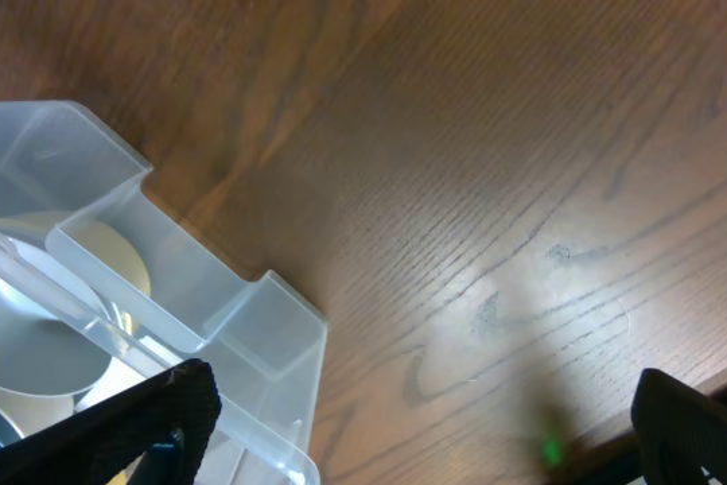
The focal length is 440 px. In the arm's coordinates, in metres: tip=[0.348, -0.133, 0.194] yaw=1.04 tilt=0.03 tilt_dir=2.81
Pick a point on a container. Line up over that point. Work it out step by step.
Container: at (167, 270)
Going straight down, the gripper lands at: (422, 171)
Error right in the image ≈ -0.187 m
Error up in the image ≈ -0.076 m
Image right, in the arm's axes = (cos(yaw), sin(yaw)) = (cos(1.04), sin(1.04)) = (0.506, 0.862)
Image up, in the arm's axes = (-sin(yaw), cos(yaw)) = (-0.862, 0.506)
Move = error right · image right + error up · image up = -0.187 · (0.506, 0.862) + (-0.076) · (-0.862, 0.506) = (-0.029, -0.200) m
Goal = tip + move = (0.348, -0.133) + (-0.029, -0.200) = (0.319, -0.333) m
Length of the move = √((-0.029)² + (-0.200)²) = 0.202 m
Lined up to begin with (within 0.02 m)? 0.202 ≥ 0.02, so no
